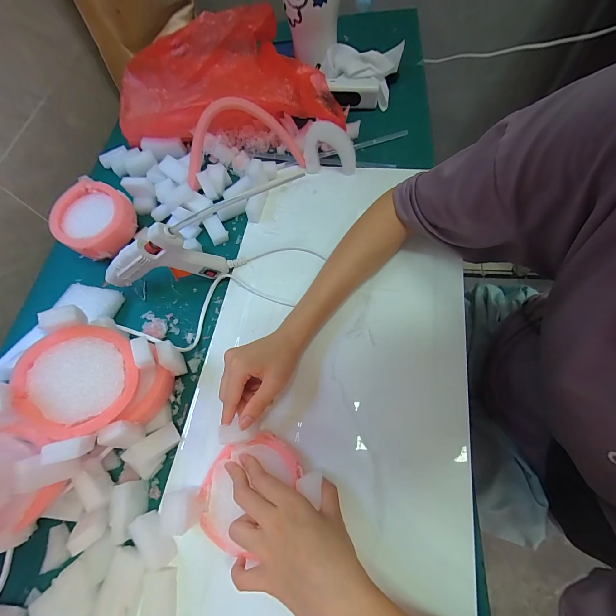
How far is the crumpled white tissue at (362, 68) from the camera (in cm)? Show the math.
Edge pixels: (320, 68), (398, 68)
Actual size ~ 13.6 cm
Size in the image = 398 - 320 = 78 px
Focal length ~ 290 px
Depth = focal length * actual size / size in the image = 290 * 13.6 / 78 = 50.6 cm
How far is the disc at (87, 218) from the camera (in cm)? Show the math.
Edge pixels: (58, 198), (130, 240)
Actual size ~ 12.0 cm
Size in the image = sqrt((130 - 58)**2 + (240 - 198)**2) = 83 px
Depth = focal length * actual size / size in the image = 290 * 12.0 / 83 = 41.9 cm
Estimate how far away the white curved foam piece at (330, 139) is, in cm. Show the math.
Edge pixels: (317, 120), (317, 173)
Actual size ~ 7.7 cm
Size in the image = 173 - 120 = 53 px
Depth = focal length * actual size / size in the image = 290 * 7.7 / 53 = 42.1 cm
